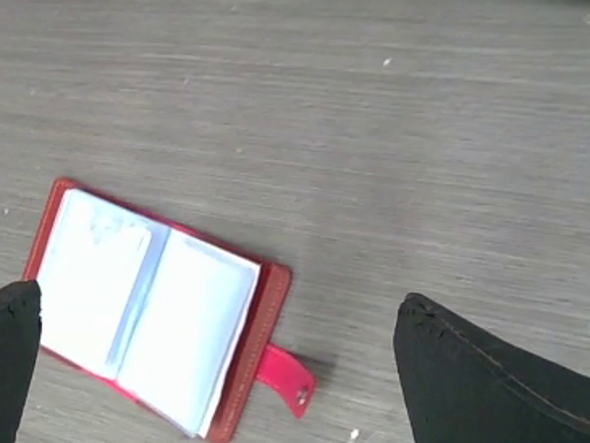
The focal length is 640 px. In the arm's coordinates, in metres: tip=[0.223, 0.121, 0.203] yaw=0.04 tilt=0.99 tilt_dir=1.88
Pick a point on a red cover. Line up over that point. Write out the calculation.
Red cover: at (261, 361)
Going straight down, the gripper lands at: (357, 283)
Offset right in the image ≈ -0.051 m
Offset up in the image ≈ -0.042 m
Image right, in the arm's axes = (cos(yaw), sin(yaw)) = (cos(0.04), sin(0.04)) = (0.999, 0.040)
Image up, in the arm's axes = (-sin(yaw), cos(yaw)) = (-0.040, 0.999)
Move = offset right × image right + offset up × image up = -0.051 × (0.999, 0.040) + (-0.042) × (-0.040, 0.999) = (-0.049, -0.044) m
Goal = tip + move = (0.223, 0.121) + (-0.049, -0.044) = (0.174, 0.077) m
Distance to move = √((-0.049)² + (-0.044)²) = 0.066 m
Lined up before moving (within 0.02 m)? 0.066 ≥ 0.02, so no
